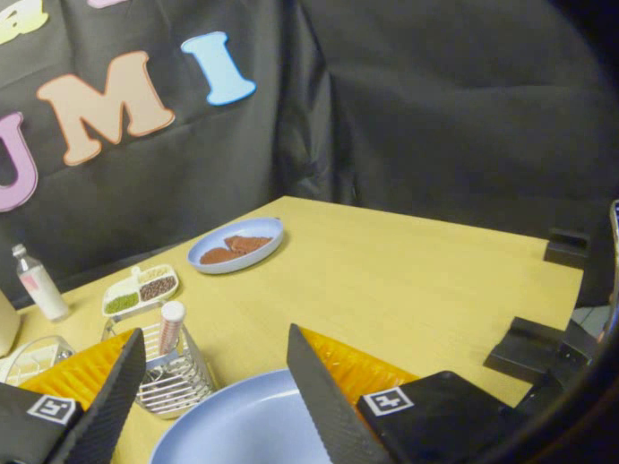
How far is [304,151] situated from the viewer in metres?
1.019

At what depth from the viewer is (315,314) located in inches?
14.61

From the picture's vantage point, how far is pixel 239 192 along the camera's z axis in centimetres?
93.2

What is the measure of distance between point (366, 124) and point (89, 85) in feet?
3.175

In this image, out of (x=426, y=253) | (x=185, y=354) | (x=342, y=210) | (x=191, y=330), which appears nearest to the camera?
(x=185, y=354)

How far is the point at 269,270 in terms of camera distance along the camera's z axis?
19.34 inches

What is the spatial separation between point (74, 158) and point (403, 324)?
3.088 feet

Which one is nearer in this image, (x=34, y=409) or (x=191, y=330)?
(x=34, y=409)

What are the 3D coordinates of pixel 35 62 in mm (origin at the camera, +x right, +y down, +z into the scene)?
(-803, -643, 456)

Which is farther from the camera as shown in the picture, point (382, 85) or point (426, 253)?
point (382, 85)

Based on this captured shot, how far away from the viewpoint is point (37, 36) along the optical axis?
41.5cm

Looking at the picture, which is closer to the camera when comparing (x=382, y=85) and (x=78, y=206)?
(x=78, y=206)

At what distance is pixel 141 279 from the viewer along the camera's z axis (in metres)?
0.527

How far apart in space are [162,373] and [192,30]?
43.88 inches

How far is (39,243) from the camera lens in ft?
2.056

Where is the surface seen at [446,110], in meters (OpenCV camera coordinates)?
(0.450, -0.393, 0.749)

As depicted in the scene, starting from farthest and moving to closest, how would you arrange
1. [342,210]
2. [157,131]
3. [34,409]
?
[157,131] → [342,210] → [34,409]

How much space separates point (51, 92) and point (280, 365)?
1.016 metres

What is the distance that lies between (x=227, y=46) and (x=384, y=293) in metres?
1.009

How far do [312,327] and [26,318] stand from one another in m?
0.690

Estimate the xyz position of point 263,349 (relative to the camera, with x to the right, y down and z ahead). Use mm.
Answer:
(-46, 164, 328)

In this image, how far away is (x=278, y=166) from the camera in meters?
0.982

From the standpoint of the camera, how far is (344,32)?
82.3cm
